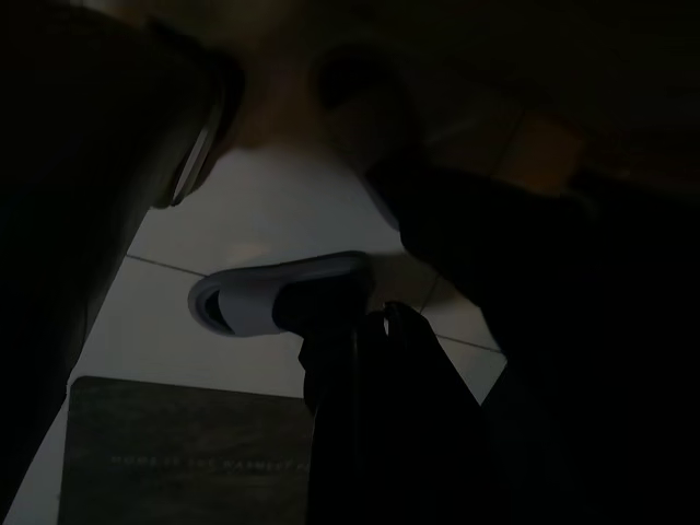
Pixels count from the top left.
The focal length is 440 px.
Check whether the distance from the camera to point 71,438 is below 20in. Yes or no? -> no
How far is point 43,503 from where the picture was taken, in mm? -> Roughly 763mm from the viewpoint.
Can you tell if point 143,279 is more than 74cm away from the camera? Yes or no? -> no
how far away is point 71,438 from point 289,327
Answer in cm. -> Somewhere around 44.4cm.
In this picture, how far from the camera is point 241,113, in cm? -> Its depth is about 51.1cm.
